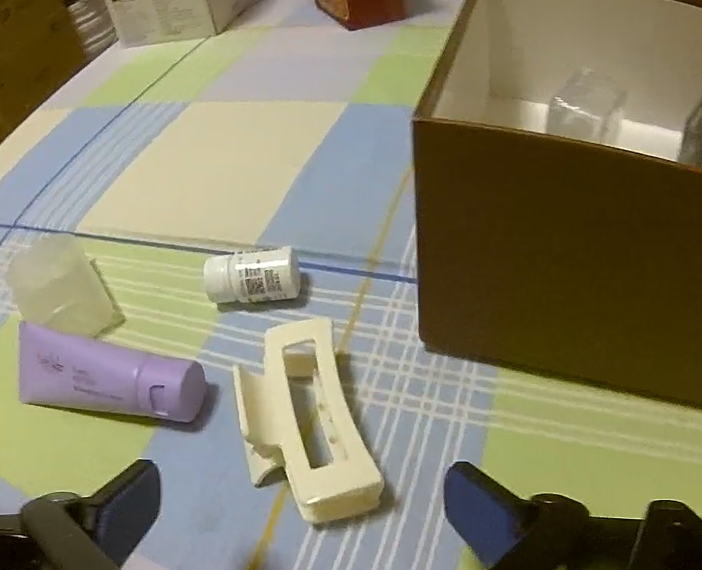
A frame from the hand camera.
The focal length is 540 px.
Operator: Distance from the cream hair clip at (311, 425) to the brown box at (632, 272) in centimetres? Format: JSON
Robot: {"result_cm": 13.7}
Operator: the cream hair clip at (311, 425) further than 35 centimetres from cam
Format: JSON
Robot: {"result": false}
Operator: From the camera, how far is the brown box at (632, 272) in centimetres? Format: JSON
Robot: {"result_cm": 17.8}
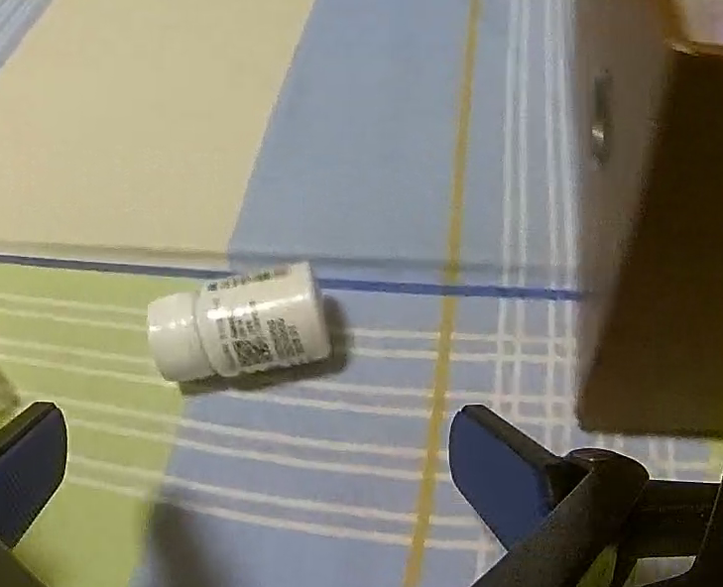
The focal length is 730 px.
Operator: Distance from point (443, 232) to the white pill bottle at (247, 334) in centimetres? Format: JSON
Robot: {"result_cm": 7.2}
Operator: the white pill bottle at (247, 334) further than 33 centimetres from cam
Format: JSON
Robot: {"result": false}
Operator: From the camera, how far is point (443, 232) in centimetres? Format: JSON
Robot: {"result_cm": 22.9}
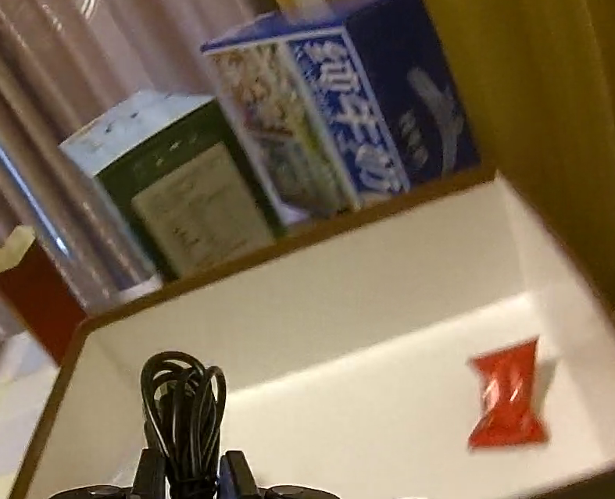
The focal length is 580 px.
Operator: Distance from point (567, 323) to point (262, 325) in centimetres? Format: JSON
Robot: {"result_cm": 22.5}
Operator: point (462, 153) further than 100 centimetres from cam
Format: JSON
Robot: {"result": false}
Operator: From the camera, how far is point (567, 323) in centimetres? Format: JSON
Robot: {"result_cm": 33.3}
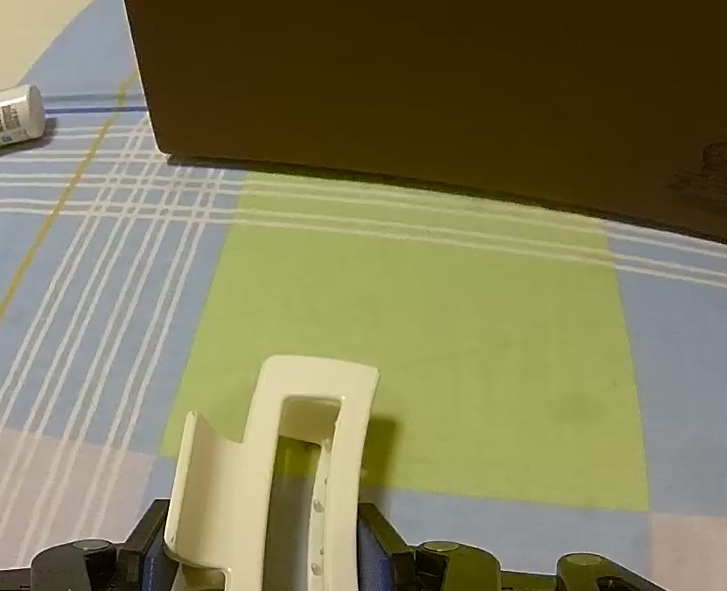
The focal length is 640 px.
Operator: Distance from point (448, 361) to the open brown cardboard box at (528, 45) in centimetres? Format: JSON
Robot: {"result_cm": 10.8}
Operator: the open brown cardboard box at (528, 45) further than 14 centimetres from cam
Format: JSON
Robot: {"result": true}
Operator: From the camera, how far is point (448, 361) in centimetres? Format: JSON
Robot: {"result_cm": 20.7}
